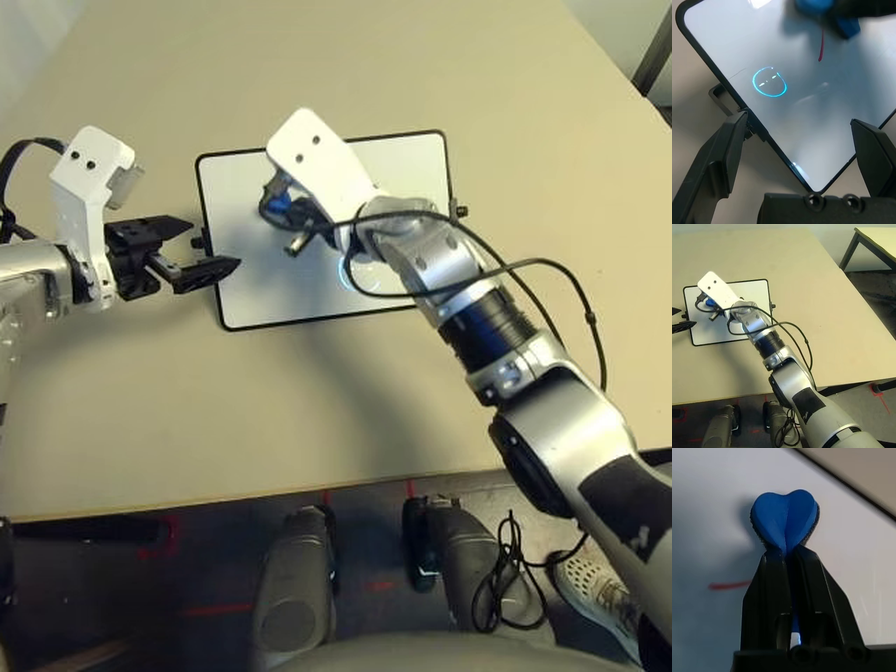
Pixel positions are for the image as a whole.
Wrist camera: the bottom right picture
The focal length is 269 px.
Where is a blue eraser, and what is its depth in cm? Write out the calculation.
Position in the image: (782, 515)
Endpoints: (758, 535), (813, 497)
Size in pixels = √((813 − 758)² + (535 − 497)²) = 67 px
Physical size ≈ 3.9 cm
Distance = focal length × physical size / size in pixels = 269 × 3.9 / 67 = 15.7 cm
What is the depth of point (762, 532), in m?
0.143
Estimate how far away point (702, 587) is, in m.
0.177
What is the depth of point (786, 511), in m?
0.151
